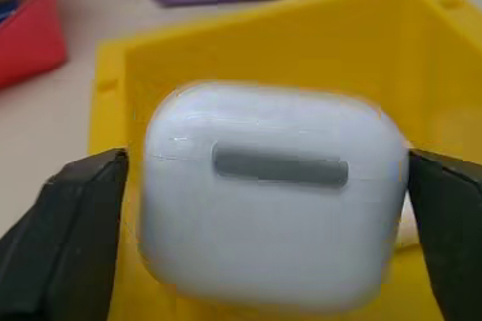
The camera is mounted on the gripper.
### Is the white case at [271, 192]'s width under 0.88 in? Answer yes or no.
No

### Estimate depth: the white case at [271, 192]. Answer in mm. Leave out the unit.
96

